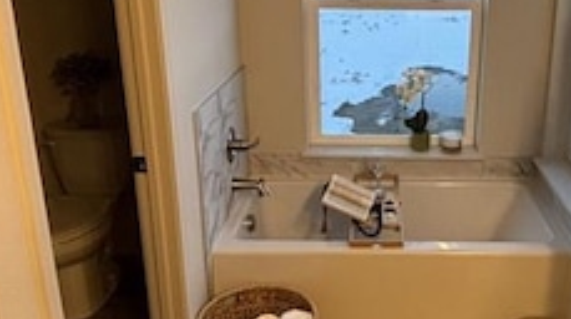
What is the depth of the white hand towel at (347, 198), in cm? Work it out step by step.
Endpoints: (325, 186), (375, 209)
Physical size ≈ 23.0 cm
Apparent size = √((375 - 325)² + (209 - 186)²) = 55 px
Focal length ≈ 610 px
Depth = focal length × physical size / apparent size = 610 × 23.0 / 55 = 255.1 cm
